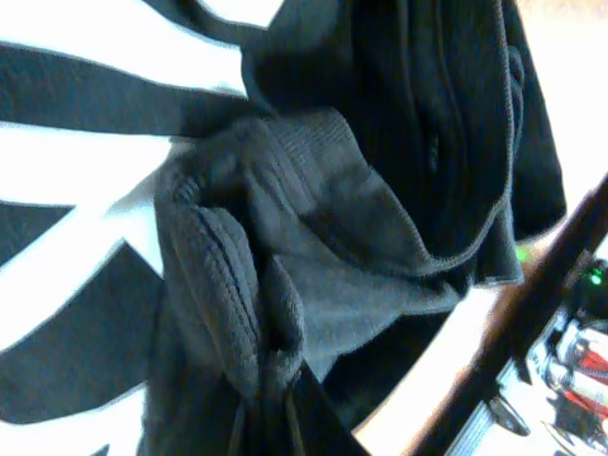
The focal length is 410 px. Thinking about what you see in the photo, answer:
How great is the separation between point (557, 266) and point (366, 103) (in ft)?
0.991

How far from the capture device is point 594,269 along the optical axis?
0.386m

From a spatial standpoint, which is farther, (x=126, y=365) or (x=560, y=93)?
(x=560, y=93)

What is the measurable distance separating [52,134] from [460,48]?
15.8 centimetres

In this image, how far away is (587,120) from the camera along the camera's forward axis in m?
0.368

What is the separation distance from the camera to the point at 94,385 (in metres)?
0.151

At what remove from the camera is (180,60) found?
0.140 meters

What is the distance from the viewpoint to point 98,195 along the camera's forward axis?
0.134 meters

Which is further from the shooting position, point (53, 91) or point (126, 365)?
point (126, 365)

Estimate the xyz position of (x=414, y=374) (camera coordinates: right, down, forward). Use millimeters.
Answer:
(80, 107, 306)

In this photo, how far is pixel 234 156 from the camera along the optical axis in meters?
0.142

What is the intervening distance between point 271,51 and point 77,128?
8.0 cm

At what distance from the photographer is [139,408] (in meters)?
0.166

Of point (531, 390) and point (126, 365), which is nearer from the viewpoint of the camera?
point (126, 365)

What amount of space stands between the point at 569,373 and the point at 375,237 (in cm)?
32.6

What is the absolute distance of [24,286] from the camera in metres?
0.127

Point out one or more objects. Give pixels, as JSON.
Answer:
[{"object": "black T-shirt", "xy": [243, 241]}]

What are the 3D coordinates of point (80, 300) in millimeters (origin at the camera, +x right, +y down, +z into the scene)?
(-79, 26, 140)
